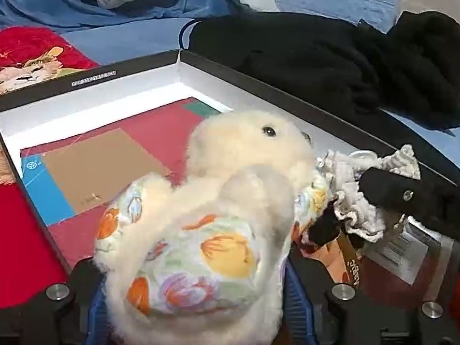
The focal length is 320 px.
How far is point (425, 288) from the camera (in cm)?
13.6
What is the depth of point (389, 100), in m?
0.37
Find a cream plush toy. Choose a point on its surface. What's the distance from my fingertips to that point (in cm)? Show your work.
Where the fingertips would meet: at (198, 229), depth ≈ 13.1 cm
Cream plush toy: at (193, 257), depth ≈ 7.2 cm
Ahead = object depth − fingertip depth = 7.2 − 13.1 = -5.9 cm
Right of the fingertips ≈ -0.1 cm
Down from the fingertips ≈ -0.9 cm
Total distance = √(ahead² + right² + down²) = √((-5.9)² + (-0.1)² + (-0.9)²) = 6.0 cm
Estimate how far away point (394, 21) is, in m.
0.60
